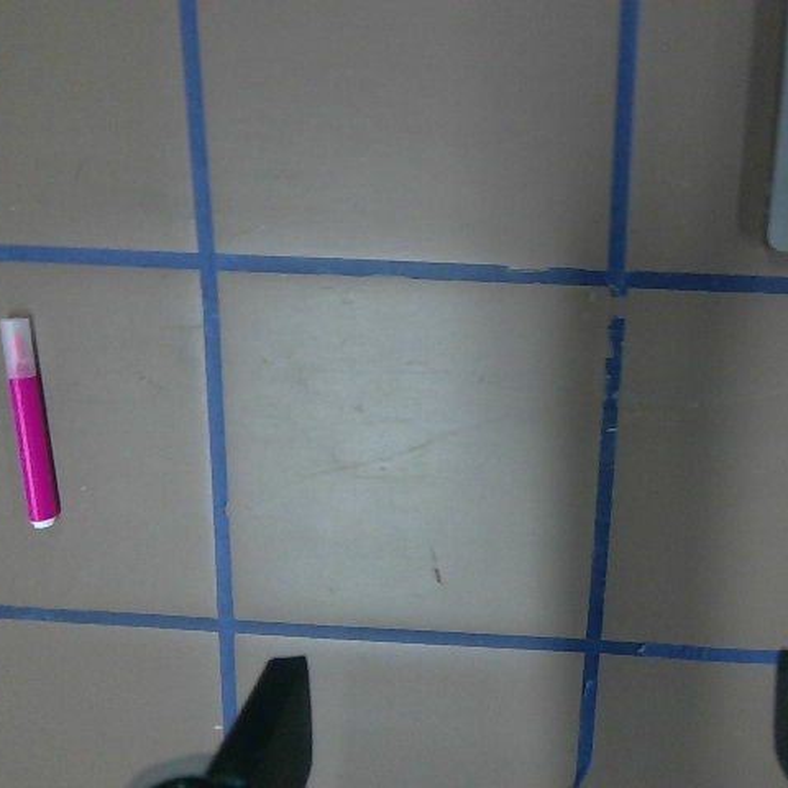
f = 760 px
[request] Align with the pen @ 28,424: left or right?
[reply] left
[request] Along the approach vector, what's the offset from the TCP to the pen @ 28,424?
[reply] 28.9 cm
